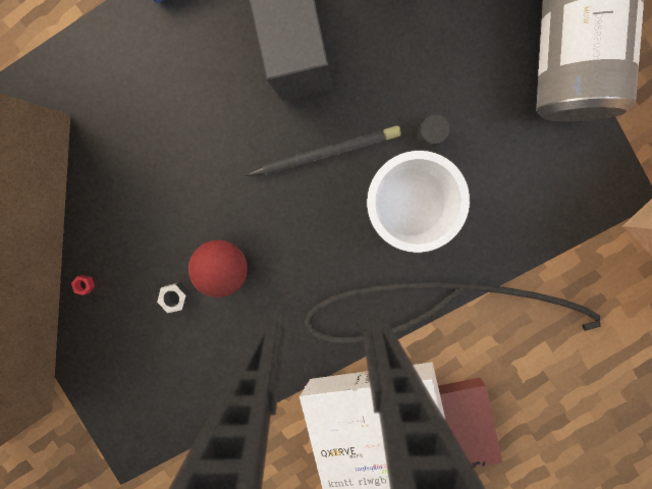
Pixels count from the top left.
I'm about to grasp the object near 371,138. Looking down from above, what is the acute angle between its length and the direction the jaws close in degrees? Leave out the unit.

15

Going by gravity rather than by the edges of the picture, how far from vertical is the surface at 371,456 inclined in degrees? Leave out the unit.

80

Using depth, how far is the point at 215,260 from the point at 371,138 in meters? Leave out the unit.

0.134

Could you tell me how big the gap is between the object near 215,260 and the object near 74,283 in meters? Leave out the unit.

0.085

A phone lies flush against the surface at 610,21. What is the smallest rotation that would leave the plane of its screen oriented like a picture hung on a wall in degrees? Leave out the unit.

87

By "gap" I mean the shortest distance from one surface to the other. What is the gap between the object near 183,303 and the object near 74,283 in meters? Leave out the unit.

0.054

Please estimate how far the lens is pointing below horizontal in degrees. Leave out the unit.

83

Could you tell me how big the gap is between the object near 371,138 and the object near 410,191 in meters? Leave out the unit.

0.018

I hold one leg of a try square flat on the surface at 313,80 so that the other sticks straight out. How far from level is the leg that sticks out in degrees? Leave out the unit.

0

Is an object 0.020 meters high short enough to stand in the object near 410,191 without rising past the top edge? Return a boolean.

True

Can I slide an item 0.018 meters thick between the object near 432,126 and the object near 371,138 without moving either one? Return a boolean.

False

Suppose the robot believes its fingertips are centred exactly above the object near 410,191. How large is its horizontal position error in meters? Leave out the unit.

0.058

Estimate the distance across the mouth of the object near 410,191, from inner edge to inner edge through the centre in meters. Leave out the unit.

0.053

